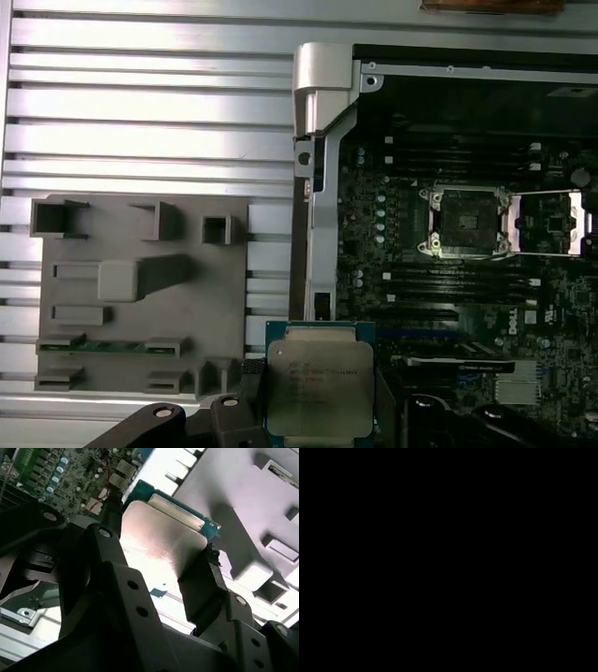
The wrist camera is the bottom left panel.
The distance from the camera to the cpu @ (162,539) is 14 cm.
Checking pixel (54,531) against pixel (21,475), the farther from the camera turns out to be pixel (21,475).
Measured from the camera, pixel (198,520) is 14 cm away.
From the lens, pixel (155,510) is about 13 cm away.
Given pixel (85,492) and pixel (49,564), the farther one from the lens is pixel (85,492).
The estimated distance from pixel (223,632) to the cpu @ (162,539) is 5 cm.
